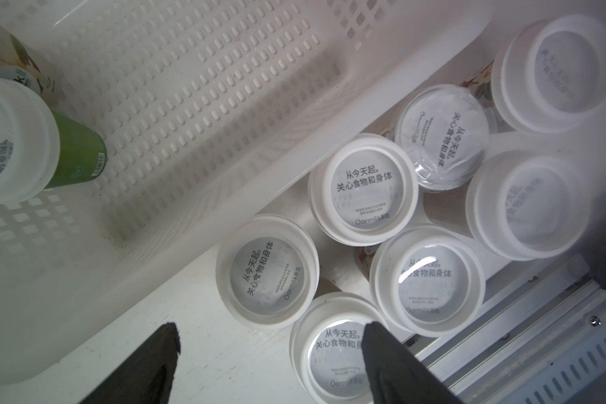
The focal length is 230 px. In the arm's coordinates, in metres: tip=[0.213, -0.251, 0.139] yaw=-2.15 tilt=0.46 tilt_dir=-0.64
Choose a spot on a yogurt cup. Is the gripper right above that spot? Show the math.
Yogurt cup: pixel (268, 265)
Spot straight below the gripper: (270, 279)
Error right in the picture ≈ -0.001 m
Error up in the picture ≈ 0.010 m
Picture right, in the arm's axes = (cos(yaw), sin(yaw)) = (cos(-2.15), sin(-2.15)) = (-0.547, -0.837)
Picture up, in the arm's axes = (-sin(yaw), cos(yaw)) = (0.837, -0.547)
Move = error right × picture right + error up × picture up = -0.001 × (-0.547, -0.837) + 0.010 × (0.837, -0.547) = (0.009, -0.005) m
New position = tip + move = (0.213, -0.251) + (0.009, -0.005) = (0.222, -0.256) m
Length of the move = √(0.009² + (-0.005)²) = 0.010 m
Lined up (within 0.02 m)? 0.010 < 0.02, so yes
